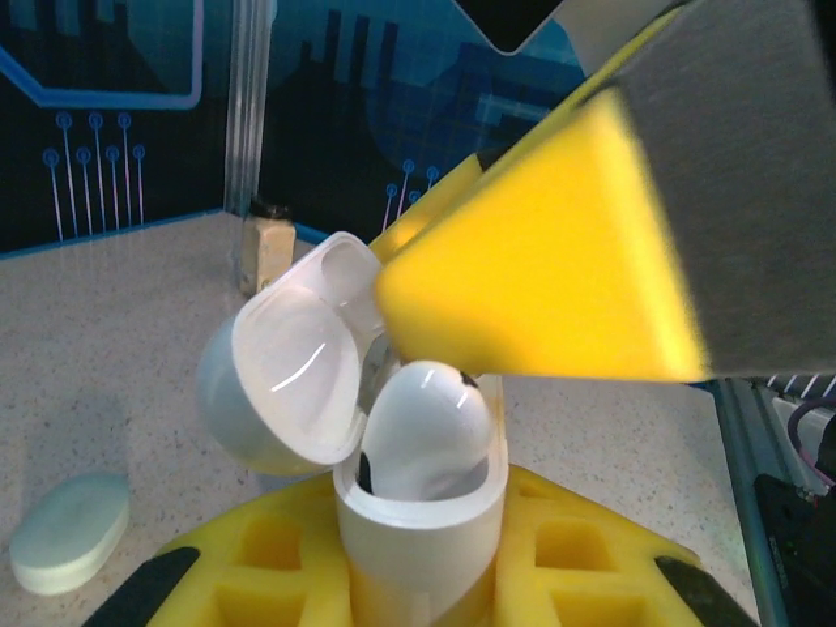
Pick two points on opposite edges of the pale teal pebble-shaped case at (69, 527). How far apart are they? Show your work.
True span ≈ 4.6 cm
Edges: (36, 503), (108, 557)
Span in pixels = sqrt((108 - 36)^2 + (557 - 503)^2) = 90 px
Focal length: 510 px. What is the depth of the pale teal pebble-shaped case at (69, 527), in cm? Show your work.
Distance = focal length * true span / span in pixels = 510 * 4.6 / 90 = 26.1 cm
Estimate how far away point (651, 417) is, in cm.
49.6
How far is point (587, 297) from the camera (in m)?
0.058
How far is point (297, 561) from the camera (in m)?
0.067
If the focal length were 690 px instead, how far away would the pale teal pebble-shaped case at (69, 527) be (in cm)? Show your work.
Distance = focal length * true span / span in pixels = 690 * 4.6 / 90 = 35.3 cm
